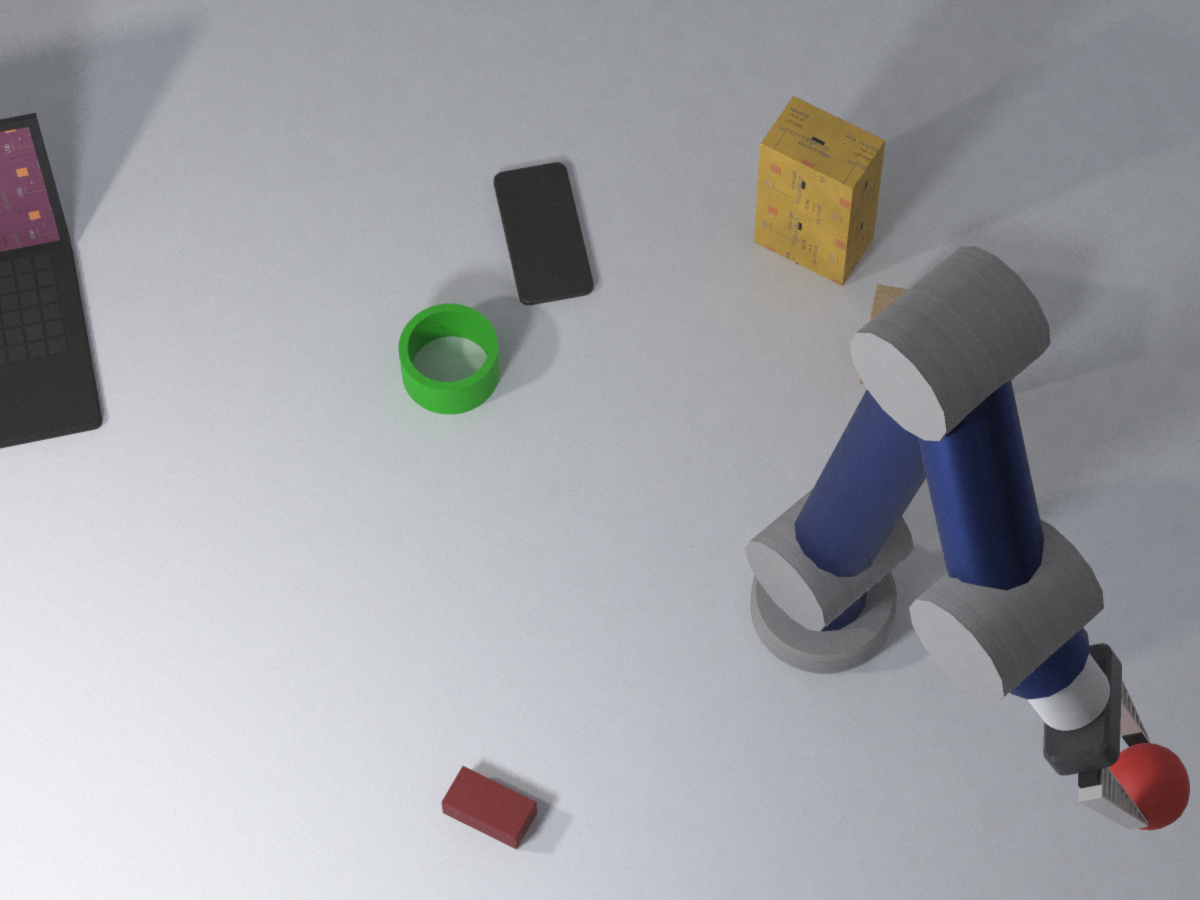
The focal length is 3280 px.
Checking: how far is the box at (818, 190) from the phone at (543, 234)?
0.29 meters.
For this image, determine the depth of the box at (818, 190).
3.02 meters.
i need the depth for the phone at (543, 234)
3.16 meters.
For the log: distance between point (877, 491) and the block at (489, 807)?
0.49 meters.
